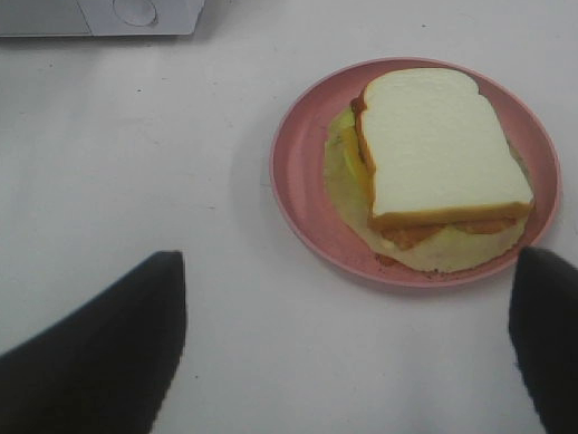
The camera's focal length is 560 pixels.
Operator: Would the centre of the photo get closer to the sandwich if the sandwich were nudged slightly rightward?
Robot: No.
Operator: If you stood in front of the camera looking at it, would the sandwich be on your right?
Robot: No.
